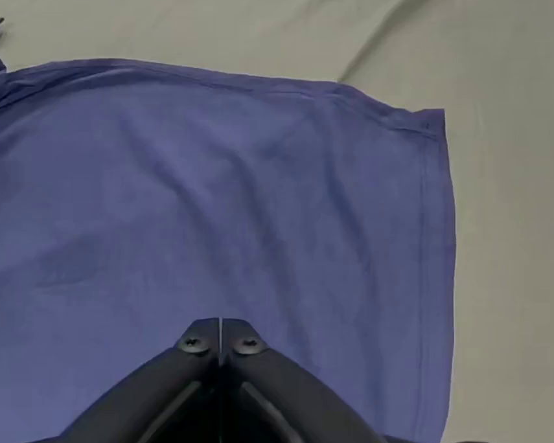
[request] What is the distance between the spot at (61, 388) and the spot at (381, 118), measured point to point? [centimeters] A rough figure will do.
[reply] Approx. 28 cm
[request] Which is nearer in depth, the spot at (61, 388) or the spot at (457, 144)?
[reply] The spot at (61, 388)
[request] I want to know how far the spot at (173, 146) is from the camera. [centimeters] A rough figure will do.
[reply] Approx. 25 cm
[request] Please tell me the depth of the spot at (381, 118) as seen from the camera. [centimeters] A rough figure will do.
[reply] Approx. 27 cm
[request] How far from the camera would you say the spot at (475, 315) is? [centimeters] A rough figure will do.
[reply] Approx. 22 cm
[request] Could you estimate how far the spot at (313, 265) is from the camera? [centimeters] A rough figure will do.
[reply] Approx. 22 cm
